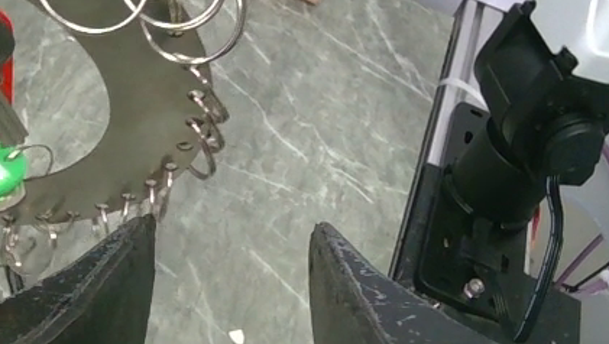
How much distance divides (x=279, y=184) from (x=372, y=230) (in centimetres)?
7.0

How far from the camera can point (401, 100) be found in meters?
0.531

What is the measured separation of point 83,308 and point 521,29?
0.342m

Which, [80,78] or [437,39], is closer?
[80,78]

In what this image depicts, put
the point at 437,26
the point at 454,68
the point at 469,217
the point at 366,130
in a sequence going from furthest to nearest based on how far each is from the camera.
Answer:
1. the point at 437,26
2. the point at 454,68
3. the point at 366,130
4. the point at 469,217

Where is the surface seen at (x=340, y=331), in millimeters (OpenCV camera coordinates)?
(6, 26, 102)

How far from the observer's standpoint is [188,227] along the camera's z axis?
385 mm

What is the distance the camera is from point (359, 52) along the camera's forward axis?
22.02 inches

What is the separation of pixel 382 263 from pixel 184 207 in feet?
0.439

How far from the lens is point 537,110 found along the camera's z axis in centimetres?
35.8

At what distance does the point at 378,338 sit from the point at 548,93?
30.1 cm

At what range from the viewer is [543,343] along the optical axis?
0.403 metres

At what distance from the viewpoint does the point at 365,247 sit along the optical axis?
1.370ft

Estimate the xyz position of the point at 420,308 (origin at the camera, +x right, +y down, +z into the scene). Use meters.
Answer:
(0.017, 0.020, 0.094)

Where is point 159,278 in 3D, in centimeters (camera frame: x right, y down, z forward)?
(-8.4, 6.1, 35.6)

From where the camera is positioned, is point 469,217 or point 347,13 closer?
point 469,217

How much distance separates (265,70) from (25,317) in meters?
0.434

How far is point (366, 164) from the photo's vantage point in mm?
470

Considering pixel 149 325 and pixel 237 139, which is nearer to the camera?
pixel 149 325

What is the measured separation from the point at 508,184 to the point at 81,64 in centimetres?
31.1

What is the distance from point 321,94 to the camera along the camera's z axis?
1.660 feet

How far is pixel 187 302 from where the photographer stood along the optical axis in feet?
1.156

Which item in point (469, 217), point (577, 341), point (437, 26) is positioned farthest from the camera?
point (437, 26)
